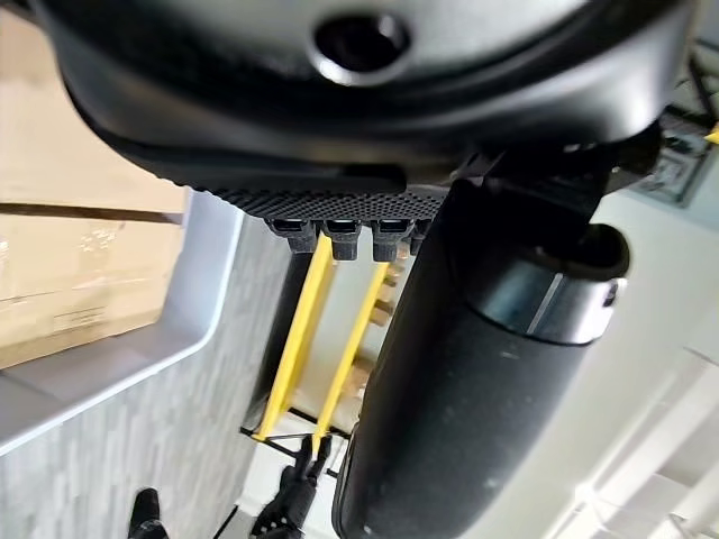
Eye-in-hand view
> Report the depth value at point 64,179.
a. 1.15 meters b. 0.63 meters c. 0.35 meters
c
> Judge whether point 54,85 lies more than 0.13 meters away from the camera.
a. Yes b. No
a
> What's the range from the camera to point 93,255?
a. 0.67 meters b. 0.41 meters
b
